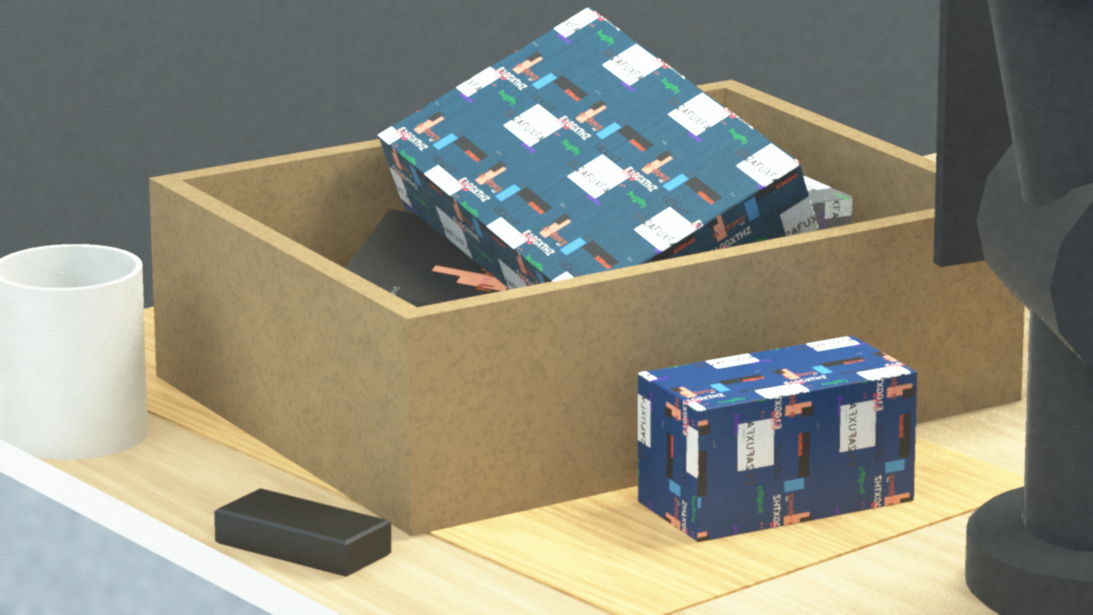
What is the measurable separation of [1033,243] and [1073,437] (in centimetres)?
10.3

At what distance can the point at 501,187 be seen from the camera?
2384 mm

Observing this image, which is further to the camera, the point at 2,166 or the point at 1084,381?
the point at 2,166

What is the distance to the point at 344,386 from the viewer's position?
225.6 cm

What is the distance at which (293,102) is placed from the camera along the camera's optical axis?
254.64 inches

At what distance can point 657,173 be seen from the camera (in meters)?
2.357

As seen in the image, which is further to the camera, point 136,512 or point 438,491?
point 438,491

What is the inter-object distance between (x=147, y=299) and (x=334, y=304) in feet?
10.929

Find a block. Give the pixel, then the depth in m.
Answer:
[303, 531], 2.178 m

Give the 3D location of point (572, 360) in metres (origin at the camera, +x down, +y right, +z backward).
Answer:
(0.028, 0.014, -2.244)

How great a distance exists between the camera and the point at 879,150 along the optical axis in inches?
97.36

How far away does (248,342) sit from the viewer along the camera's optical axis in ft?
7.705

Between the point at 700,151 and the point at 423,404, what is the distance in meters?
0.259

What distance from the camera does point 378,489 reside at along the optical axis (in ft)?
7.356

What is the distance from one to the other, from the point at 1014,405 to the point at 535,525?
13.08 inches

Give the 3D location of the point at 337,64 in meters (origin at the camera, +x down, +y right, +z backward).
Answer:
(-0.383, -0.329, -6.676)

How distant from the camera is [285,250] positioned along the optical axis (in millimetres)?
2293

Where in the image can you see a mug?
(72, 352)

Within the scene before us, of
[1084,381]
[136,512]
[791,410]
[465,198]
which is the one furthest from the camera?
[465,198]
